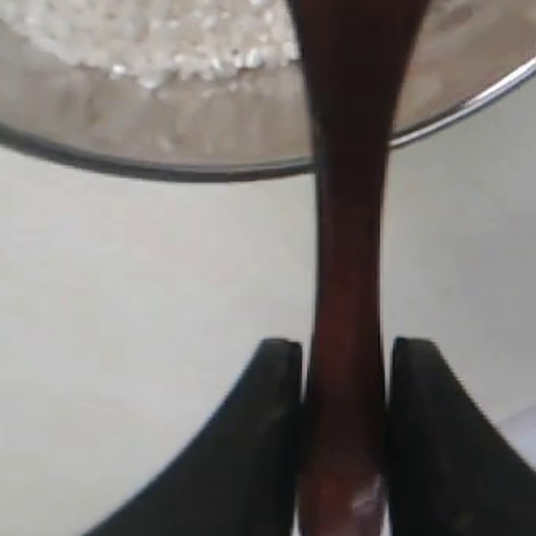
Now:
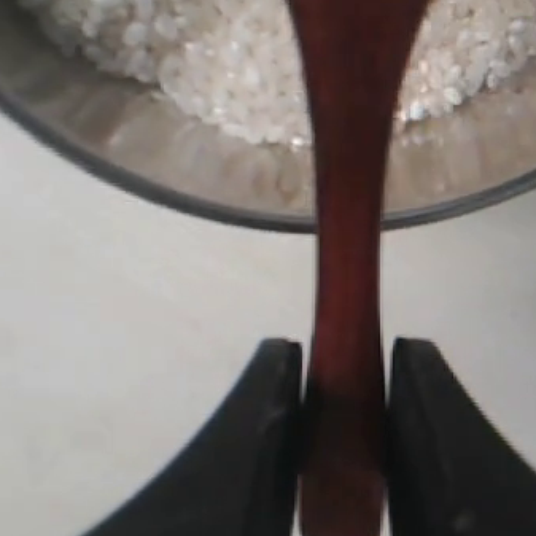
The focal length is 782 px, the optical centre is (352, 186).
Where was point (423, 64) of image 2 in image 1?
[269, 14]
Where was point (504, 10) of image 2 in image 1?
out of view
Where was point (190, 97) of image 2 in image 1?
out of view
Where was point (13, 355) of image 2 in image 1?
out of view
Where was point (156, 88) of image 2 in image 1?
out of view
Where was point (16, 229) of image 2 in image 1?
out of view
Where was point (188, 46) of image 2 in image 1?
out of view
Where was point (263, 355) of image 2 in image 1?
on the gripper
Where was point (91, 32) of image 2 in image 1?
out of view
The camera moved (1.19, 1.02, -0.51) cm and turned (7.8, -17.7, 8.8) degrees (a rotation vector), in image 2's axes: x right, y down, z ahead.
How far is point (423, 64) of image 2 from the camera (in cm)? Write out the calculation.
Match in image 1: (269, 14)
Lens distortion: small
With the camera's turn undone = (269, 14) rotated by (-7.8, 17.7, -8.8) degrees = (495, 118)
Disparity in x = 495 - 423 = 72 px
Pixels from centre = 495 - 352 = 143 px
Depth = (focal length * move right - pixels from centre * move ahead) / disparity = (782 * 1.19 - 143 * (-0.51)) / 72 = (930.58 - (-72.93)) / 72 = 1003.51 / 72 = 13.9 cm
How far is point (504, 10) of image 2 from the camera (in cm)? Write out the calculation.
Match in image 1: out of view, so can't triangulate
Estimated depth ~ 14.6 cm
